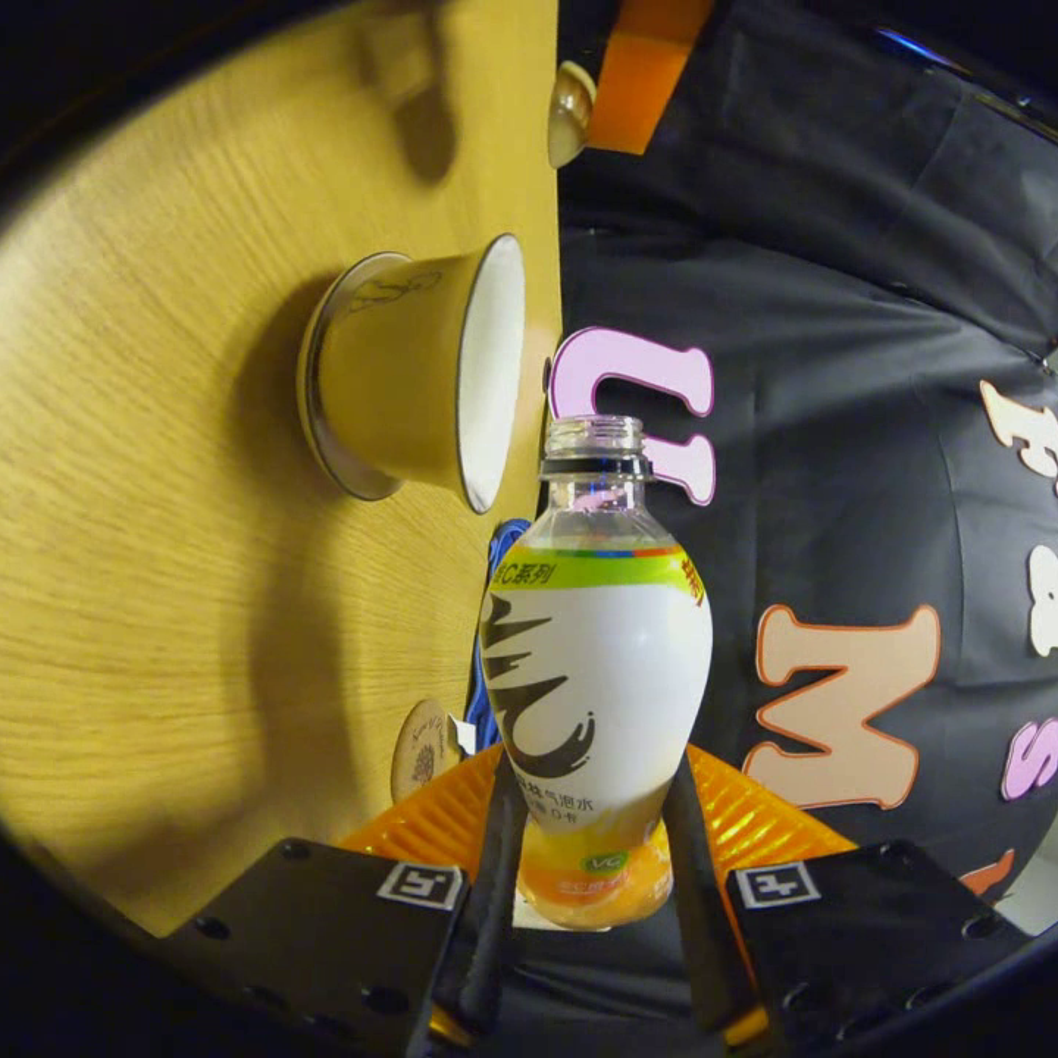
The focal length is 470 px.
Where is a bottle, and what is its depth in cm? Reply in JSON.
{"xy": [592, 614], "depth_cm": 9.4}
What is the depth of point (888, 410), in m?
0.618
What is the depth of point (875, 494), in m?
0.547
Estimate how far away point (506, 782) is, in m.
0.110
